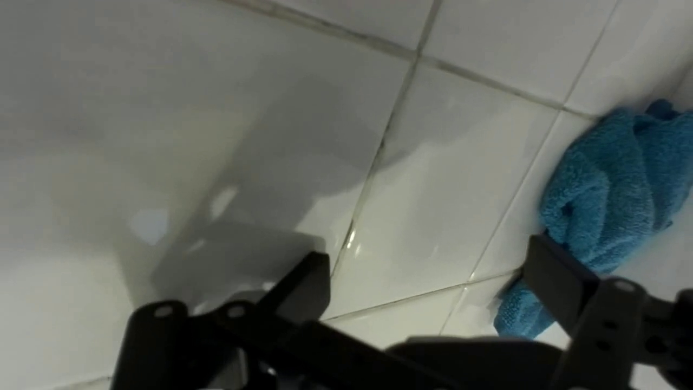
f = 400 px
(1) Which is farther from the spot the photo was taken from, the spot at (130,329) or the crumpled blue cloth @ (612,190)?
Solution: crumpled blue cloth @ (612,190)
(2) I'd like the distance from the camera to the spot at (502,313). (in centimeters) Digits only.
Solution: 27.3
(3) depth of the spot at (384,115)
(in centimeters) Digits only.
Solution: 12.9
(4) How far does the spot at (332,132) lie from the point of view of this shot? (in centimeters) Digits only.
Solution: 12.1
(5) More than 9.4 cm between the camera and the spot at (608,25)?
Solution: yes
